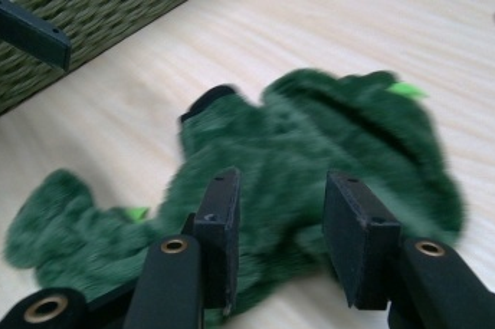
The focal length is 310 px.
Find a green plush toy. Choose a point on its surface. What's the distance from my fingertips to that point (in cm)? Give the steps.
Where the fingertips would meet: at (276, 190), depth ≈ 11.2 cm
Green plush toy: at (347, 125), depth ≈ 21.5 cm
Ahead = object depth − fingertip depth = 21.5 − 11.2 = 10.3 cm
Right of the fingertips ≈ 5.7 cm
Down from the fingertips ≈ -3.9 cm
Total distance = √(ahead² + right² + down²) = √(10.3² + 5.7² + (-3.9)²) = 12.4 cm
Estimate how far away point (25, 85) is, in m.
0.281
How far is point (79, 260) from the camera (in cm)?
17.4
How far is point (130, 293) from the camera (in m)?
0.066
